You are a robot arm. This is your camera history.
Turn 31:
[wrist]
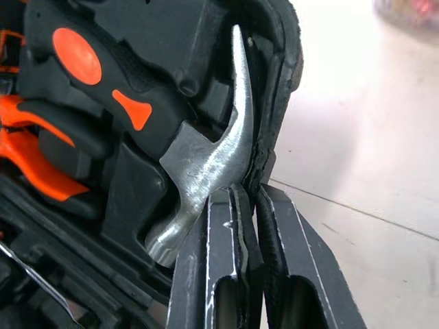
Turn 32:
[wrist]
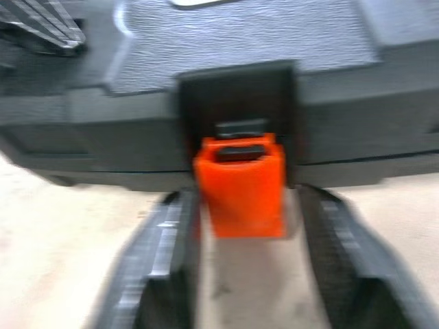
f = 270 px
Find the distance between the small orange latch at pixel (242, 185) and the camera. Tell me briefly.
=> The depth is 3.2in.
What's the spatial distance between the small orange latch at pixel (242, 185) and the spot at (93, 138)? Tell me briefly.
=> About 2.2in.
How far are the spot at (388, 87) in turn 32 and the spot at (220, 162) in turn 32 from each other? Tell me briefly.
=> Around 2.0in.
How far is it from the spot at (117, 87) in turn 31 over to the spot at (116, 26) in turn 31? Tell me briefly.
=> That's roughly 1.0in.
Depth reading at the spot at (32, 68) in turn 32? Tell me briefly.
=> About 4.2in from the camera.
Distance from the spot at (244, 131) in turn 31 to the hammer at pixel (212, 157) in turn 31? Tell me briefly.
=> approx 0.6in
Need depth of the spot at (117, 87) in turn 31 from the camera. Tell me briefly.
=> Around 4.3in.
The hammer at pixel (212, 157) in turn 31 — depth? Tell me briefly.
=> Roughly 3.9in.
